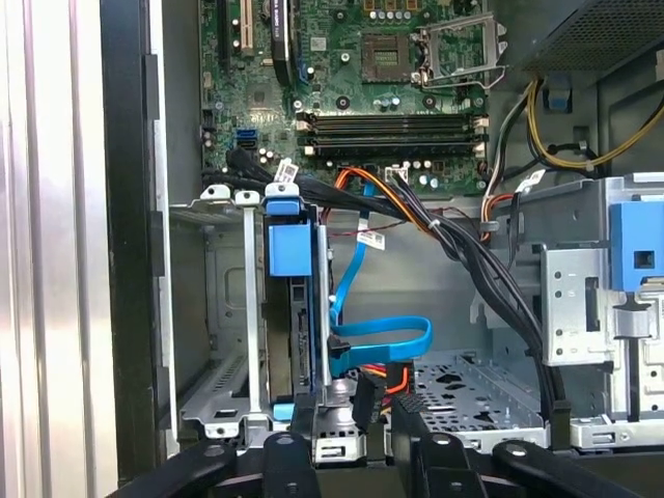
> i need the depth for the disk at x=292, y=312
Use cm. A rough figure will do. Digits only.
22
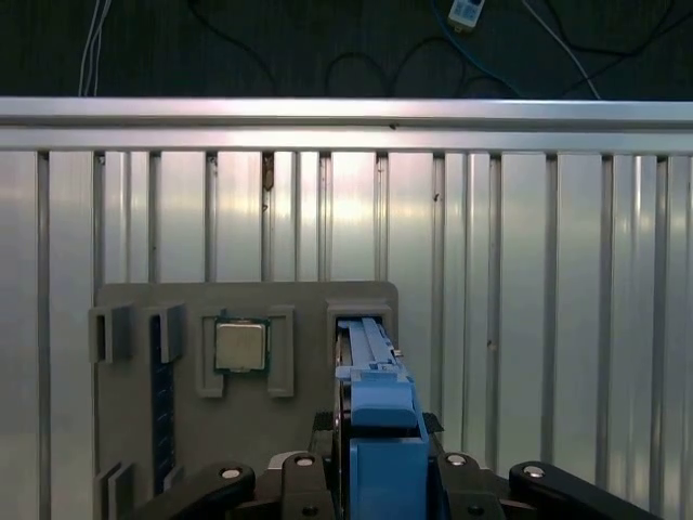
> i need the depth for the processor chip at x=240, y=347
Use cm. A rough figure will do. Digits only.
28
